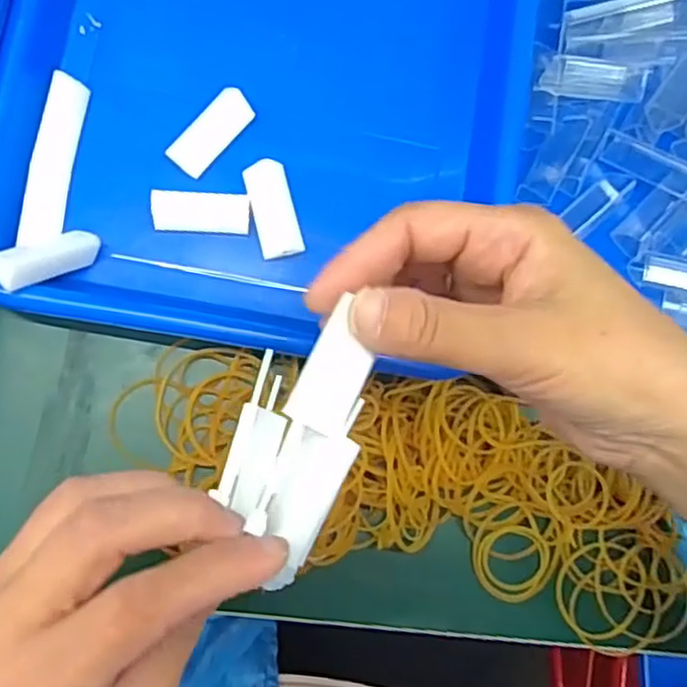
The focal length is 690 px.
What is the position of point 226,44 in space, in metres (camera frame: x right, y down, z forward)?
(-0.064, -0.163, 0.370)

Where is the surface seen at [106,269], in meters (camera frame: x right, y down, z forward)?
(-0.113, -0.036, 0.323)

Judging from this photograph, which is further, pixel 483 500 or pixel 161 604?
pixel 483 500

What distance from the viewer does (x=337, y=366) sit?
0.743ft

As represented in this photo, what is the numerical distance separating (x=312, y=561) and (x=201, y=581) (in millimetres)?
129

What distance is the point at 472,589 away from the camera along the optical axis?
0.337 m

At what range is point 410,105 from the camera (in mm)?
373

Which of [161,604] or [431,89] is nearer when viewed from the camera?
[161,604]

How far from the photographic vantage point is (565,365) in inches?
8.03

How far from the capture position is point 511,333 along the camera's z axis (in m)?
0.209

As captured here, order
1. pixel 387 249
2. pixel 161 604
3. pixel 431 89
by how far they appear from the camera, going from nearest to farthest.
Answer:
pixel 161 604 < pixel 387 249 < pixel 431 89

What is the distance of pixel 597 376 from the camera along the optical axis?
203mm

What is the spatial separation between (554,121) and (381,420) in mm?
187

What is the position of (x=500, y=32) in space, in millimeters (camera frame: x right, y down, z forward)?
(85, -169, 372)

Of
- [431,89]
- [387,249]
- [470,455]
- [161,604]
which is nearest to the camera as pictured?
[161,604]

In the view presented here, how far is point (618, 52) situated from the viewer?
38.1cm

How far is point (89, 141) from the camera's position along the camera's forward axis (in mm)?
337

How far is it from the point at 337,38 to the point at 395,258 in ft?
0.680

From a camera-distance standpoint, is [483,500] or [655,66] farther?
[655,66]

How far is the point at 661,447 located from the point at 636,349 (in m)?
0.037

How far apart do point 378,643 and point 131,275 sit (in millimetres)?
315

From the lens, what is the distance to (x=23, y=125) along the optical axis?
31.1 cm

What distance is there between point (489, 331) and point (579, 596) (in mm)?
197
